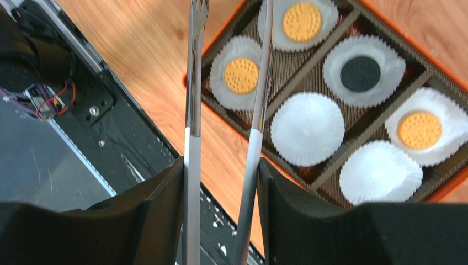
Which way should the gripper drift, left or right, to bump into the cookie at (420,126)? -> Right.
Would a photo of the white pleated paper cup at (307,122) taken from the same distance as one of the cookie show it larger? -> Yes.
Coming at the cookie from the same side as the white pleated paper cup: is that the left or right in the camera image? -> Left.
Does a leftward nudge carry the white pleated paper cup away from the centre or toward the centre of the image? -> Toward the centre.
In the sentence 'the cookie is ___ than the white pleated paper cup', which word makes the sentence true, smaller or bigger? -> Smaller.
